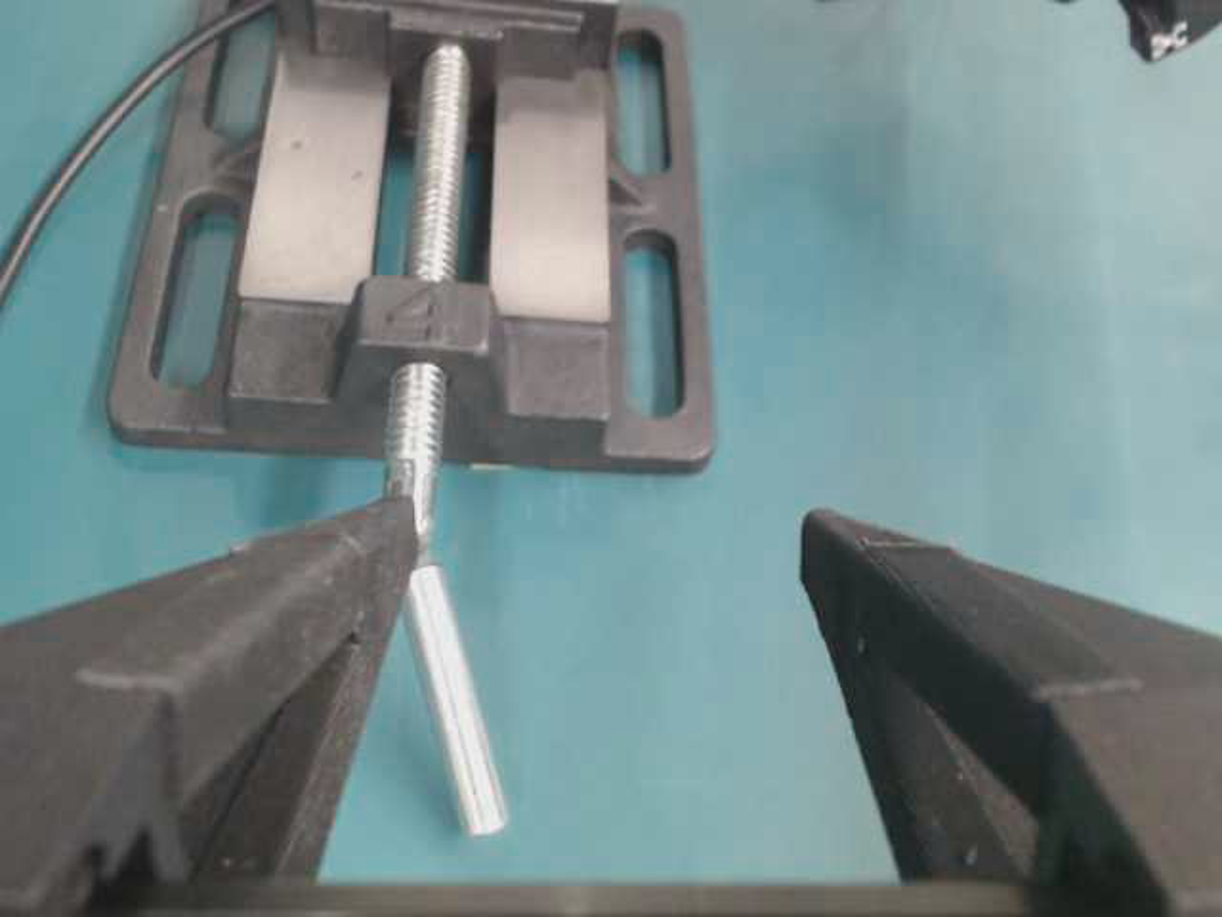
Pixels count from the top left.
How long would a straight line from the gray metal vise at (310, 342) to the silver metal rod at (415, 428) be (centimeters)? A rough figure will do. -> 5 centimetres.
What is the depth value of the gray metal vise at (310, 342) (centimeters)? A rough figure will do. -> 31 centimetres.
